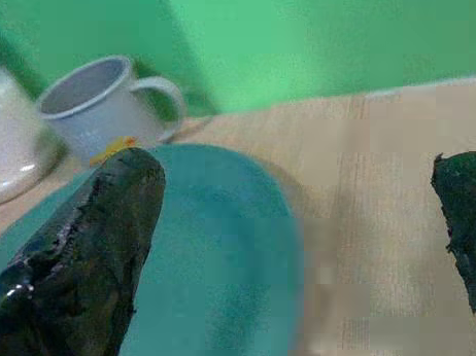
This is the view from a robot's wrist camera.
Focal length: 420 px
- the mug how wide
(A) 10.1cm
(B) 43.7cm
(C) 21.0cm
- (A)
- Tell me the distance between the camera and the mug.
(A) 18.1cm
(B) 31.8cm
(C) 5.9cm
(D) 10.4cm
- (B)
